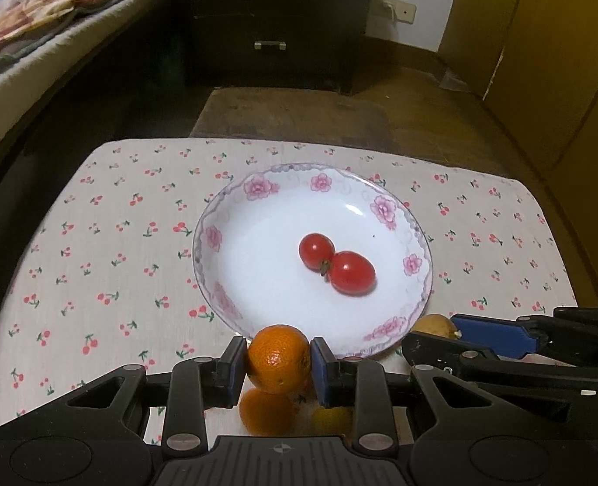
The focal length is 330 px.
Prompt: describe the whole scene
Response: A black two-finger gripper is holding an orange fruit over a table covered with a cherry-print cloth, with more fruit partly hidden below it. Behind it is a white plate with pink flowers on the rim and two red tomatoes on it. Further back there's a dark piece of furniture with a metal handle, a wooden floor and the edge of a bed on the left.

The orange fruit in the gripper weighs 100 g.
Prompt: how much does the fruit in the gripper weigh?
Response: The fruit in the gripper weighs 100 g.

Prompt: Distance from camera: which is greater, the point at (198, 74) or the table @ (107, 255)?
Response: The point at (198, 74)

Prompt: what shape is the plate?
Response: round

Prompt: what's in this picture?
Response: A black gripper holds an orange fruit in front of a floral-rimmed plate with two red tomatoes on a cloth-covered table.

